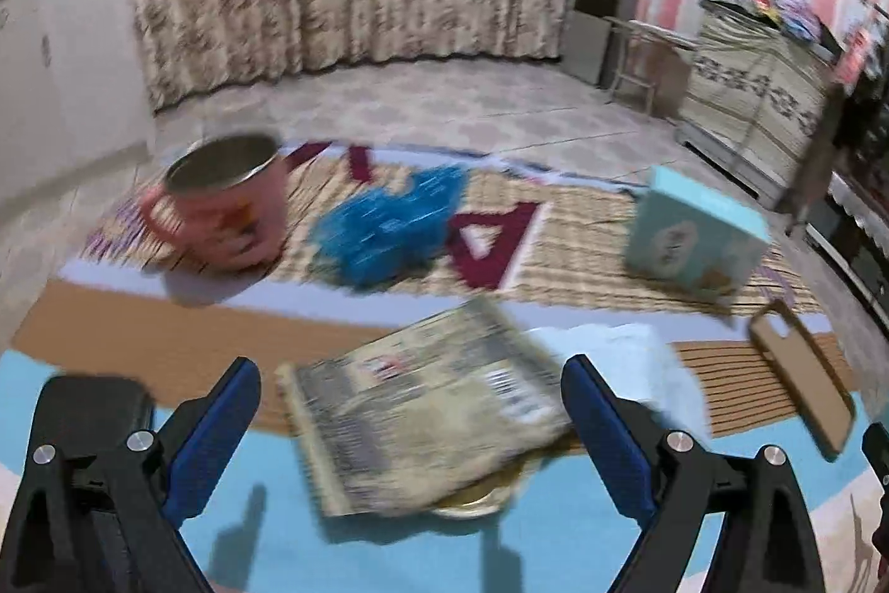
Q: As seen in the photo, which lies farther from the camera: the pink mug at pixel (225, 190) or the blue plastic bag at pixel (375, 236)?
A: blue plastic bag
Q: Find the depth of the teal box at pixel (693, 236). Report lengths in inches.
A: 8.8
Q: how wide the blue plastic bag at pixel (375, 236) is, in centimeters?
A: 5.2
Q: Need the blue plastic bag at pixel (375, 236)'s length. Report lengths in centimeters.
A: 9.3
